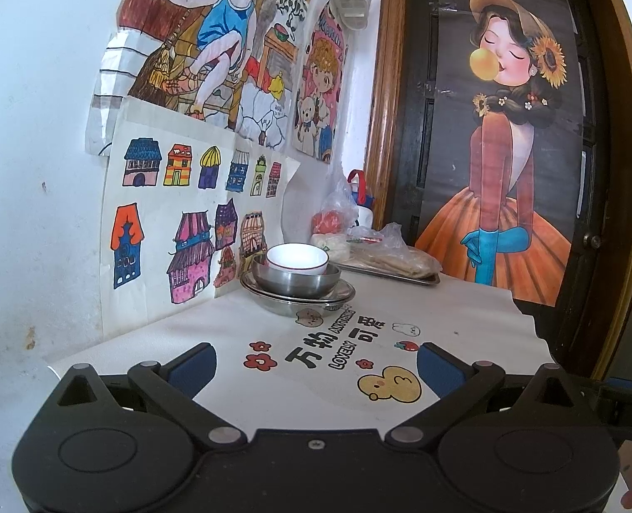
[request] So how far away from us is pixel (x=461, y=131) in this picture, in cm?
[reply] 94.0 cm from the camera.
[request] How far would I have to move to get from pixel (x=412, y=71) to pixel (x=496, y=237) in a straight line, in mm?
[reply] About 671 mm.
